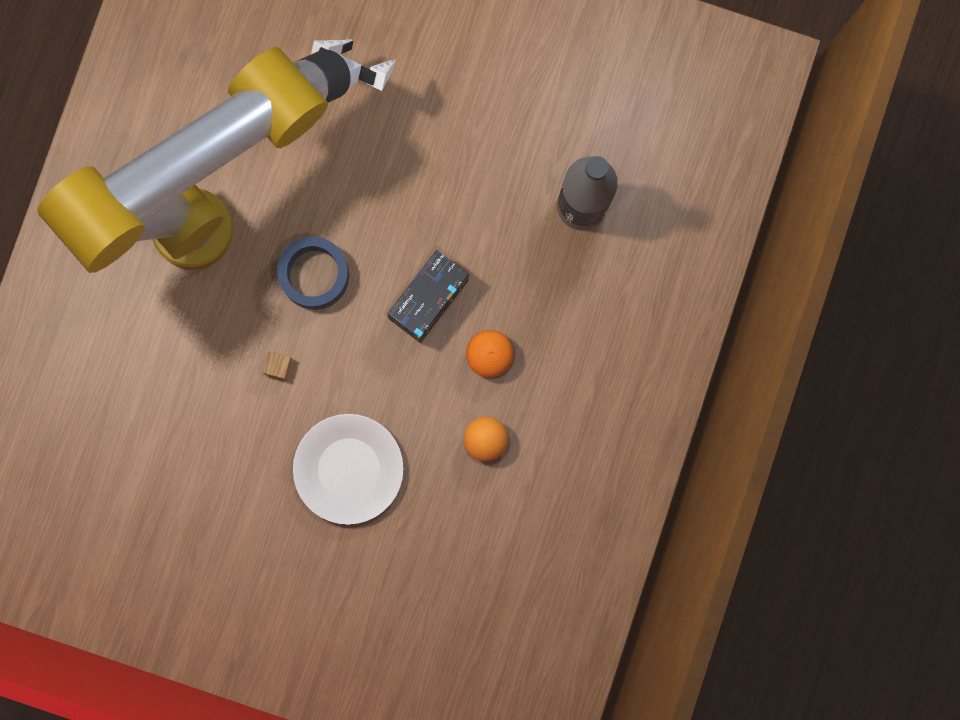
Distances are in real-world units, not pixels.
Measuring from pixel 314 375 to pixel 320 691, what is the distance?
47.0cm

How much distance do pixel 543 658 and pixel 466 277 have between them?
578mm

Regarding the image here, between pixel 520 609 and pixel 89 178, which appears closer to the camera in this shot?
pixel 89 178

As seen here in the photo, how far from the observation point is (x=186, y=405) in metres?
2.635

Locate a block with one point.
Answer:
(277, 365)

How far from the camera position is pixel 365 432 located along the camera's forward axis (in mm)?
2623

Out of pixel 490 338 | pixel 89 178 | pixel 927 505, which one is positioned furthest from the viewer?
pixel 927 505

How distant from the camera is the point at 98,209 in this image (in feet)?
7.158

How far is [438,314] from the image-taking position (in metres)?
2.584

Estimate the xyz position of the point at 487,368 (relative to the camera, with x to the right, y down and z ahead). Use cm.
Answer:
(1.1, 1.3, 258.7)

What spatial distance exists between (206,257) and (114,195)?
0.420 meters

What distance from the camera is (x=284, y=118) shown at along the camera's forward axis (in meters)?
2.315

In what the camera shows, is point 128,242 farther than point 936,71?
No

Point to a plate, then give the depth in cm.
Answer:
[348, 469], 262.5 cm

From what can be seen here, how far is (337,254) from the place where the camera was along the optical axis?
2.609 meters

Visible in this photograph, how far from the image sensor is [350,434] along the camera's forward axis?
262.7 cm

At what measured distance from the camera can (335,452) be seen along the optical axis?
2627 millimetres

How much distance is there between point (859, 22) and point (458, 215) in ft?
2.140

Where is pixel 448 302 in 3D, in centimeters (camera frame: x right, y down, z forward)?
(-4.7, -8.5, 259.8)
